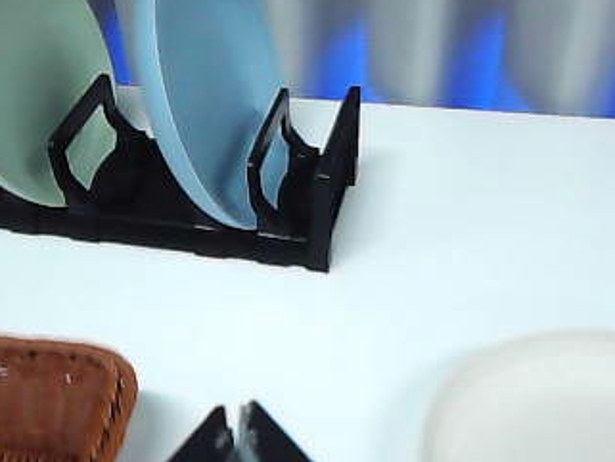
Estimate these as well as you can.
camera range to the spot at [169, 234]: 60.8 cm.
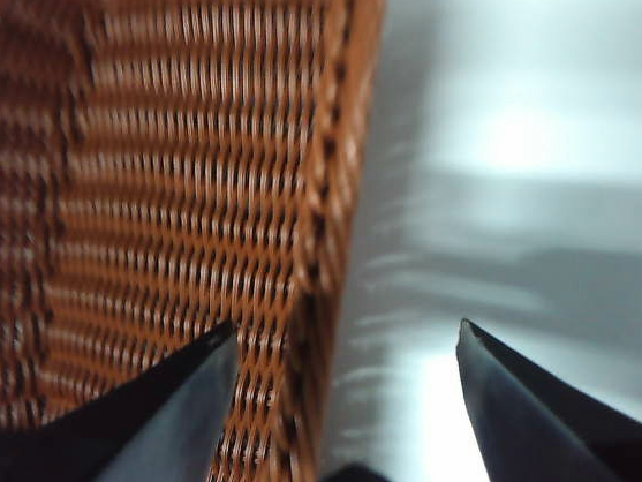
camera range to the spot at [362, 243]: 20.5 cm.
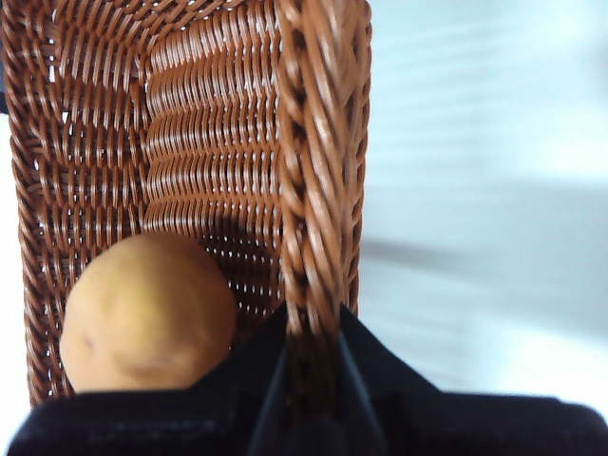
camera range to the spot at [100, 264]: 15.3 cm.
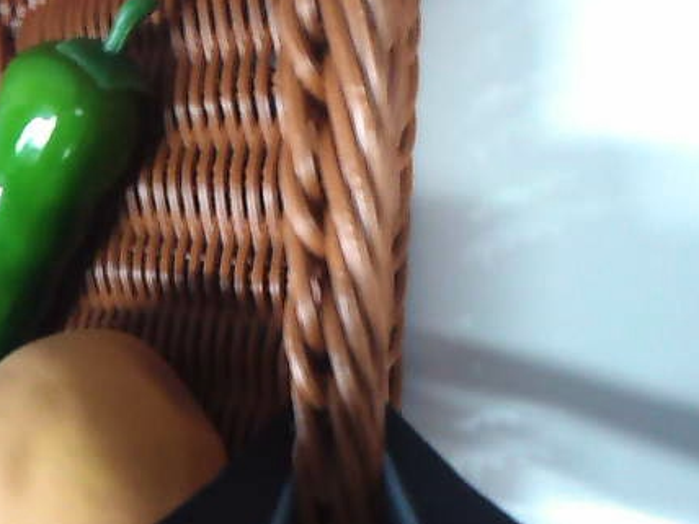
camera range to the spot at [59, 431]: 13.6 cm.
